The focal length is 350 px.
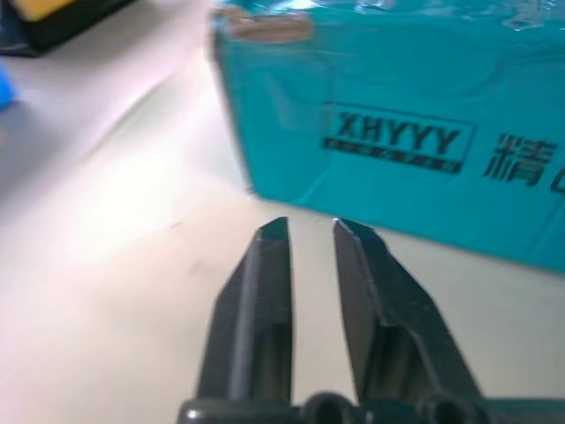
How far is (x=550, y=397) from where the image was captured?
12.1cm

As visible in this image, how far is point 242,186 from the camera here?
0.197 metres

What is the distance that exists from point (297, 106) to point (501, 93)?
2.92 inches

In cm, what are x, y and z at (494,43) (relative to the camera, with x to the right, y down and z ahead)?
(6.6, -5.2, 10.5)

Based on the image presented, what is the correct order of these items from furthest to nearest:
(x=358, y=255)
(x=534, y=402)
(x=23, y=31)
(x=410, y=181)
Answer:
(x=23, y=31), (x=410, y=181), (x=358, y=255), (x=534, y=402)

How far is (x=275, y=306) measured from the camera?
0.207ft

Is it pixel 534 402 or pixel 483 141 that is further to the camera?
pixel 483 141

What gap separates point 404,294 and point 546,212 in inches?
4.38

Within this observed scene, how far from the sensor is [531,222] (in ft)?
0.471

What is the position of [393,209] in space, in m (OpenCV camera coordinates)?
(0.054, -0.001, 0.166)

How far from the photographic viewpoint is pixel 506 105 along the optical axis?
11.6cm

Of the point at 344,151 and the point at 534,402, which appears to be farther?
the point at 344,151

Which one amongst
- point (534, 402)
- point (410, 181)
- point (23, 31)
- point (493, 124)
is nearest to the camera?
point (534, 402)

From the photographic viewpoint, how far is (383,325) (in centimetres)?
6.1

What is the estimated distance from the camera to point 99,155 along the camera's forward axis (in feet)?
0.735

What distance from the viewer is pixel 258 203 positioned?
0.622 feet

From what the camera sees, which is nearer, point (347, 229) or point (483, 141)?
point (347, 229)

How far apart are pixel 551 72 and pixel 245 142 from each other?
119 millimetres

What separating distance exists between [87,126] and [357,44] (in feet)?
0.677

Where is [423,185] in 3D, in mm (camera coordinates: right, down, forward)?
(62, -11, 151)

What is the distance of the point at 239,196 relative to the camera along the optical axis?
19.2cm

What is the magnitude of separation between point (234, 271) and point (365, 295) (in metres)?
0.027

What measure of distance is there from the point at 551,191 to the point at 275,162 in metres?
0.115
